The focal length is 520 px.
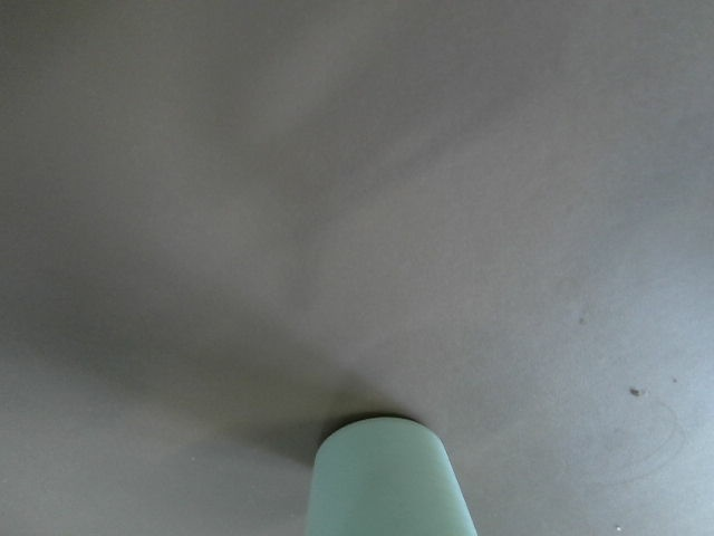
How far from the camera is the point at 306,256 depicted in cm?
16.5

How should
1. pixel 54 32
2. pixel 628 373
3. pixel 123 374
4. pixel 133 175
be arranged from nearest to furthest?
pixel 54 32
pixel 133 175
pixel 123 374
pixel 628 373

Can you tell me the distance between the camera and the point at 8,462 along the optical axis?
0.726 feet

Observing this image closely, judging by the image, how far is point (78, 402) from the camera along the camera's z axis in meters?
0.201

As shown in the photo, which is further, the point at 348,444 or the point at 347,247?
the point at 348,444

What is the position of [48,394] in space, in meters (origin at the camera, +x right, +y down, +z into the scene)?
(-0.118, 0.049, 0.197)

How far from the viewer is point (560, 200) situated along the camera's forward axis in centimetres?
15.9

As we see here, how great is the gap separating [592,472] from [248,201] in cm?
22.2

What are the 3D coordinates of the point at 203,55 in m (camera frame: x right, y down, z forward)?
(-0.038, -0.052, 0.126)

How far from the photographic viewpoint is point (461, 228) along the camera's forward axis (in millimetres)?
163

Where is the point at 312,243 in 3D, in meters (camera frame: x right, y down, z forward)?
(-0.014, -0.007, 0.163)

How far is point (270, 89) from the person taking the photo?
0.435ft

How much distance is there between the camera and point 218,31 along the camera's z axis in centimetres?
12.4

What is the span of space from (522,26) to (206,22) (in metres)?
0.077

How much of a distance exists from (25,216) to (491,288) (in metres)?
0.148

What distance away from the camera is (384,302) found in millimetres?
180

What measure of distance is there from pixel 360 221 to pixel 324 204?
1.3cm

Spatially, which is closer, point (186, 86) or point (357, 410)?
point (186, 86)

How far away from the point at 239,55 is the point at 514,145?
0.258 ft

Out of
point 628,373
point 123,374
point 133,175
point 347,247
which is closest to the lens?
point 133,175

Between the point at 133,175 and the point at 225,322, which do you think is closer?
the point at 133,175

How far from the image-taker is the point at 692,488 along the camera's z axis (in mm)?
277

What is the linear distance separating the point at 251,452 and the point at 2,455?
0.342 ft
